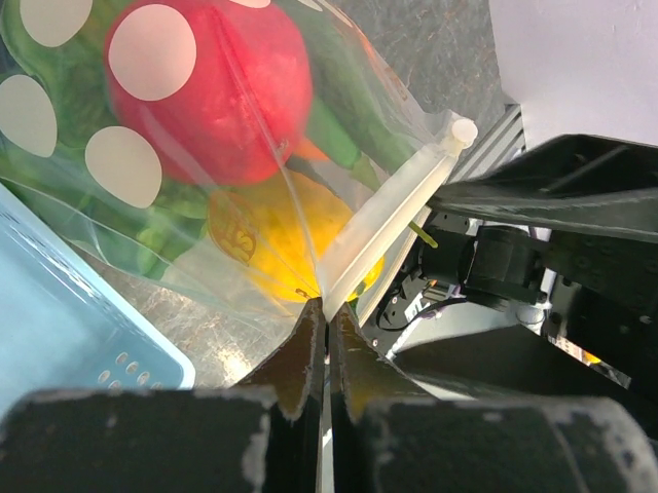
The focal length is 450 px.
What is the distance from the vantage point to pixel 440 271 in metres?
0.52

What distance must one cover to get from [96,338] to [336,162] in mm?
228

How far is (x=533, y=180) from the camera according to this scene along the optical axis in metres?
0.17

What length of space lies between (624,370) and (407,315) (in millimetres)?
388

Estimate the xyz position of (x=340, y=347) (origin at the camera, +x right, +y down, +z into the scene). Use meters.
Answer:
(0.003, 0.022, 0.096)

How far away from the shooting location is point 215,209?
0.563ft

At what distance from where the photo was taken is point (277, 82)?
0.524ft

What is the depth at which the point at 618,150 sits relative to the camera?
0.539ft

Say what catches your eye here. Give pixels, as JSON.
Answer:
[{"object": "white zipper", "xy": [395, 211]}]

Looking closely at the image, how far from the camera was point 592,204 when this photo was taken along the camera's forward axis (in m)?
0.14

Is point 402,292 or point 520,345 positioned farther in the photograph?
point 402,292

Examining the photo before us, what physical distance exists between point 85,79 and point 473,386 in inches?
7.41

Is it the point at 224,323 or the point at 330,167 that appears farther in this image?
the point at 224,323

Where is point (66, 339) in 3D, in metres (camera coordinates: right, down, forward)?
(-0.169, 0.060, 0.286)

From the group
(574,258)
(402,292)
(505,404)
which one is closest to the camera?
(505,404)

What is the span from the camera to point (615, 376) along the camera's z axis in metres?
0.19

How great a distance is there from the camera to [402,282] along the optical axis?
1.704 feet

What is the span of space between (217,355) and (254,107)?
266 mm
